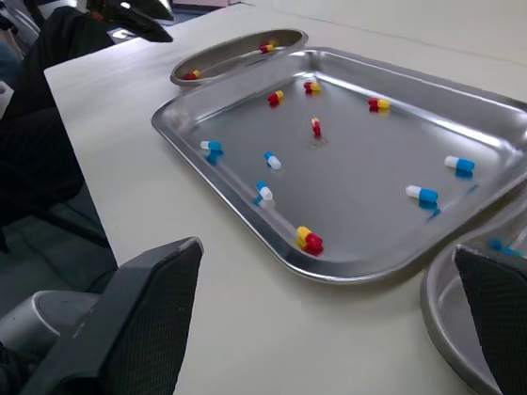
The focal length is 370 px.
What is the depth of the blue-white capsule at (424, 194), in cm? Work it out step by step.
True size: about 2.1 cm
Endpoints: (405, 189), (437, 198)
Apparent size = sqrt((437 - 405)^2 + (198 - 189)^2) = 33 px
Depth = focal length * true size / apparent size = 370 * 2.1 / 33 = 23.5 cm
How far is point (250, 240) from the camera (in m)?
0.24
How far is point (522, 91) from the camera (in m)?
0.32
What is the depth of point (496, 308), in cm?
8.4
